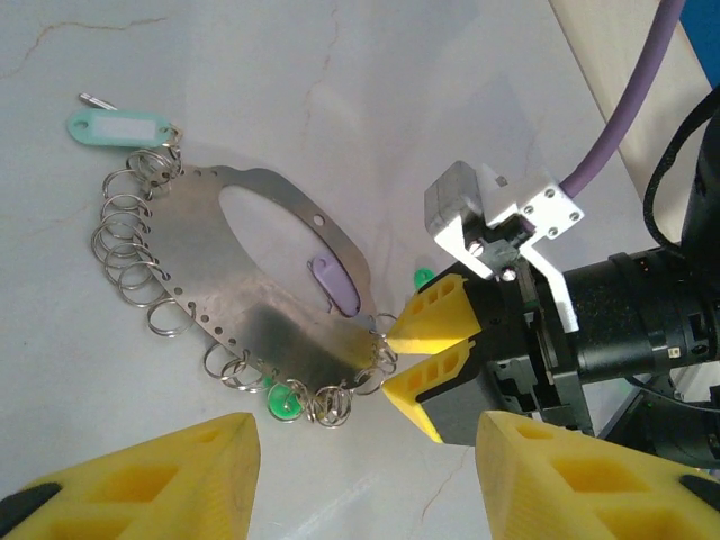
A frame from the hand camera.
Please tell me the depth of the mint tag at pixel column 118, row 126 as seen from the camera. Roughly is fine. Say it as you would aloud.
Two hundred thirty-eight millimetres
which is deeper the surface at column 619, row 232 or the surface at column 431, row 393
The surface at column 619, row 232
Report the depth value at the surface at column 464, row 183. Roughly is fine. Say it as you would aloud.
One hundred eighty-four millimetres
How much distance separates the camera from the surface at column 482, row 345? Roughly is fine. Say it as you would aloud.
Two hundred four millimetres
Would you say the surface at column 24, row 178 lies more than 480 millimetres from where the camera is?
No
depth of the surface at column 110, row 335
Roughly is fine. Say it as you would aloud.
Two hundred ten millimetres
